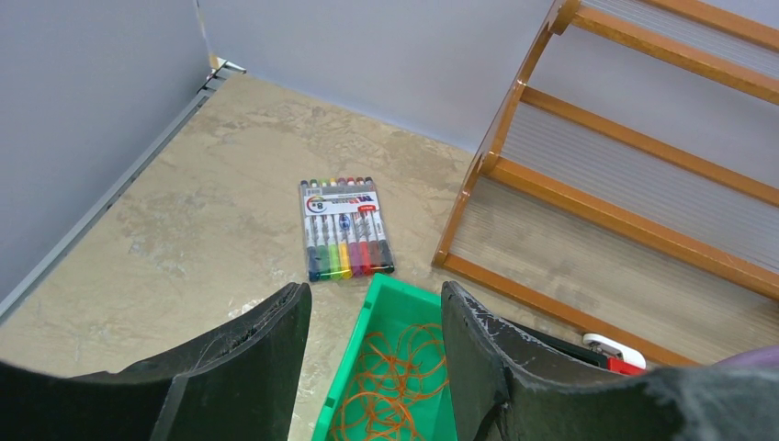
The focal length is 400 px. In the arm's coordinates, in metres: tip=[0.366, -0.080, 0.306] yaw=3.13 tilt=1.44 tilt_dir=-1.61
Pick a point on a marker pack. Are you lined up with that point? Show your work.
Marker pack: pixel (344, 234)
Going straight down, the gripper lands at: (338, 402)
Error right in the image ~ -0.004 m
Error up in the image ~ 0.201 m
Image right, in the arm's axes = (cos(yaw), sin(yaw)) = (cos(3.13), sin(3.13)) = (-1.000, 0.012)
Image up, in the arm's axes = (-sin(yaw), cos(yaw)) = (-0.012, -1.000)
Move = error right * image right + error up * image up = -0.004 * (-1.000, 0.012) + 0.201 * (-0.012, -1.000) = (0.002, -0.201) m
Goal = tip + move = (0.366, -0.080) + (0.002, -0.201) = (0.368, -0.281) m
Distance to move = sqrt(0.002**2 + (-0.201)**2) = 0.201 m
Lined up (within 0.02 m)? 0.201 >= 0.02, so no
